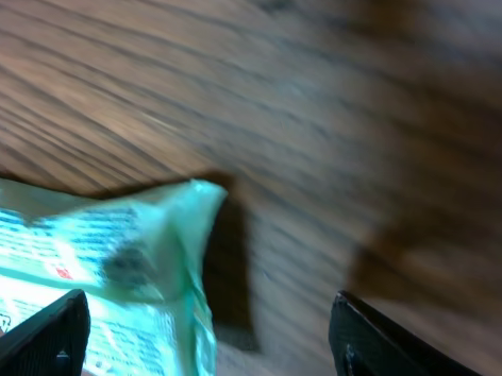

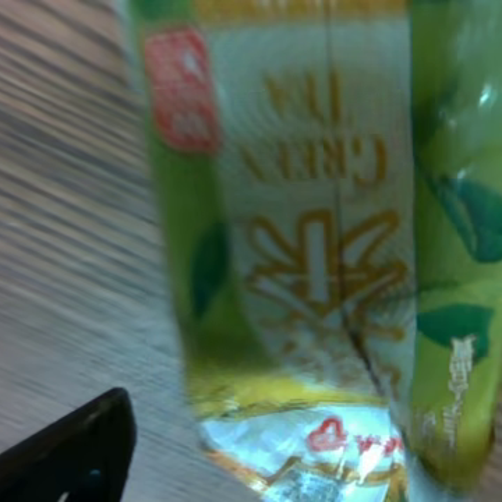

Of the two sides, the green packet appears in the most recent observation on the right.
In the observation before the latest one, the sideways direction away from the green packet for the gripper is right.
